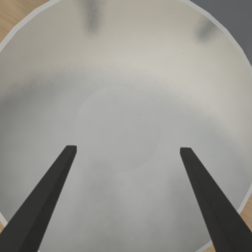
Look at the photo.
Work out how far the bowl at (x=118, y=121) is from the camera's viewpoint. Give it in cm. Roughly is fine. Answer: 20 cm
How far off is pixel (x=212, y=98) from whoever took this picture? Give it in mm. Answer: 189 mm
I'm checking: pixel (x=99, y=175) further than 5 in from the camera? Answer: yes
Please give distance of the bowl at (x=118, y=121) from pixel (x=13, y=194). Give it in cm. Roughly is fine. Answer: 10 cm
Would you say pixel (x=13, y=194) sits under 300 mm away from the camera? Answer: yes
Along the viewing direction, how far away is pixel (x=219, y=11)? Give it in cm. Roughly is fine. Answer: 22 cm
